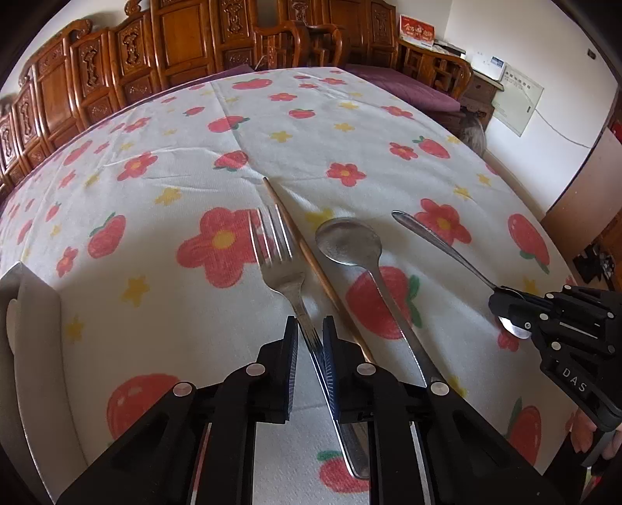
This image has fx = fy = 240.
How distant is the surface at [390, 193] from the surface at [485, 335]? around 144 mm
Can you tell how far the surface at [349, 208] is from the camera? around 184 mm
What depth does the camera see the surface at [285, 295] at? around 143 mm
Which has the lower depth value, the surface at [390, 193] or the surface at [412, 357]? the surface at [412, 357]
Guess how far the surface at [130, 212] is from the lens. around 173 mm
